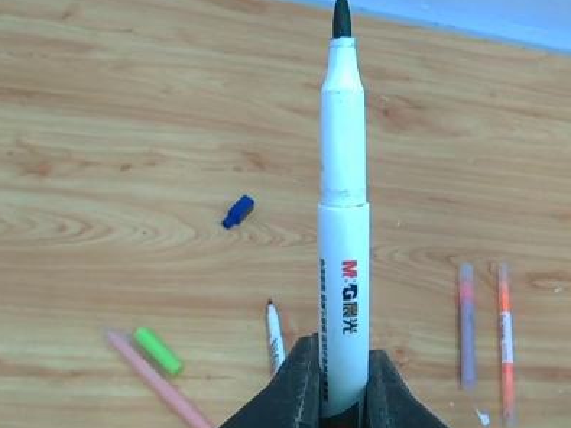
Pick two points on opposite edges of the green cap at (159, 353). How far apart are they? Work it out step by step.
Physical span ≈ 4.4 cm
Edges: (136, 330), (178, 371)
Span in the image = √((178 - 136)² + (371 - 330)²) = 59 px
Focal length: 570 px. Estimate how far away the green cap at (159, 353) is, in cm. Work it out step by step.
Distance from the camera = focal length · physical span / span in the image = 570 · 4.4 / 59 = 42.5 cm
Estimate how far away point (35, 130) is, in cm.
48.4
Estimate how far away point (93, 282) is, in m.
0.432
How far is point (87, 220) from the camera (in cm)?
45.6
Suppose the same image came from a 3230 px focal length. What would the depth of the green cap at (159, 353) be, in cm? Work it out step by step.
Distance from the camera = focal length · physical span / span in the image = 3230 · 4.4 / 59 = 240.9 cm
